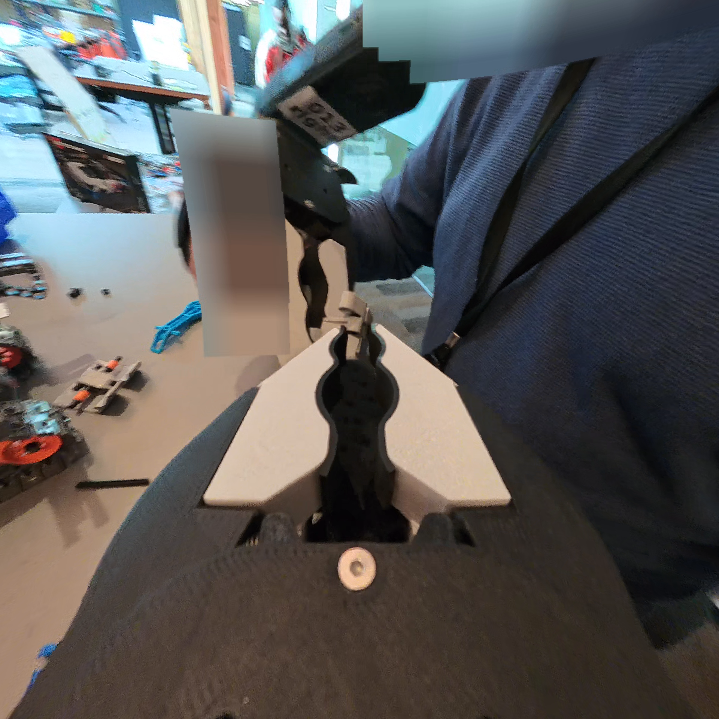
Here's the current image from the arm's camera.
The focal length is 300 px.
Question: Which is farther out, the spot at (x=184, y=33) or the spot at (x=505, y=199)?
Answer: It would be the spot at (x=184, y=33).

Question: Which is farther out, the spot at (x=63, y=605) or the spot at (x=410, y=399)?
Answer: It would be the spot at (x=63, y=605).

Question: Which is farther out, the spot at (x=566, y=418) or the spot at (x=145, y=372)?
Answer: It would be the spot at (x=145, y=372).

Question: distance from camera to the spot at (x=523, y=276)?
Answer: 0.22 metres from the camera.

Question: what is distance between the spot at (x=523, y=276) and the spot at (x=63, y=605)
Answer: About 0.36 metres, straight-line.

